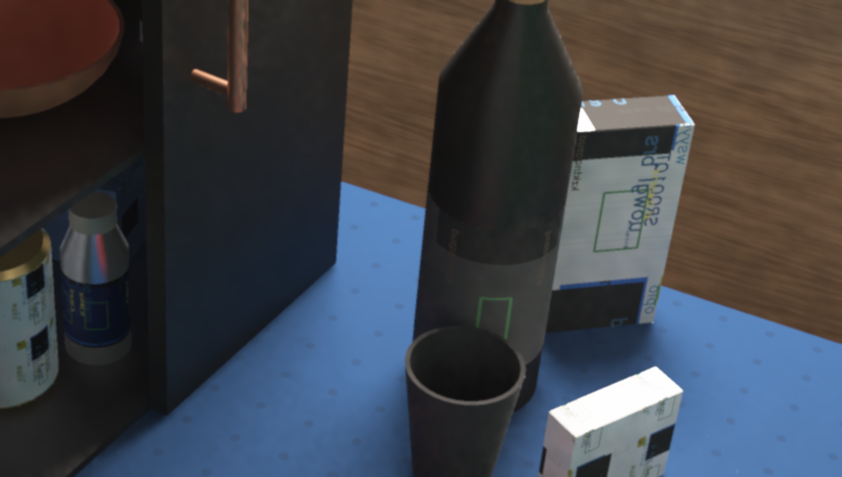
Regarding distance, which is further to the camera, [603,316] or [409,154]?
[409,154]

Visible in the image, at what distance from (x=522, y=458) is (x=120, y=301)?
282 millimetres

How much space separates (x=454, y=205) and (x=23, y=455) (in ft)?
1.019

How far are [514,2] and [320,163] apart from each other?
240 mm

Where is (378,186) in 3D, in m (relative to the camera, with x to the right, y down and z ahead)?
(-0.042, -0.052, 1.660)

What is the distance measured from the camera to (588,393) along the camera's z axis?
44.72 inches

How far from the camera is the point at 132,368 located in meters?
1.109

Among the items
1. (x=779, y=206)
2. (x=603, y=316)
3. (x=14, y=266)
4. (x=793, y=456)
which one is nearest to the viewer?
(x=14, y=266)

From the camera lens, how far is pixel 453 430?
100.3cm

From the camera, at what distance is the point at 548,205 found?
1.016m

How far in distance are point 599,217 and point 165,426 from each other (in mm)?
323

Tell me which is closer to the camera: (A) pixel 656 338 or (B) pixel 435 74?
(A) pixel 656 338

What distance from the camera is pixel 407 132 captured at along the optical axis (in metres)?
1.610

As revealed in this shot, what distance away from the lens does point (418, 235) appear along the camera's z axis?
49.94 inches

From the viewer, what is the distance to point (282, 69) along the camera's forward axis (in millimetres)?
1048

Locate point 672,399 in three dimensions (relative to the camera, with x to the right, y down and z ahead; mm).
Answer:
(156, 100, 1033)

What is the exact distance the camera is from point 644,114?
1108 mm

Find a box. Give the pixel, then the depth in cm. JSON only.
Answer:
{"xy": [620, 212], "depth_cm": 113.4}
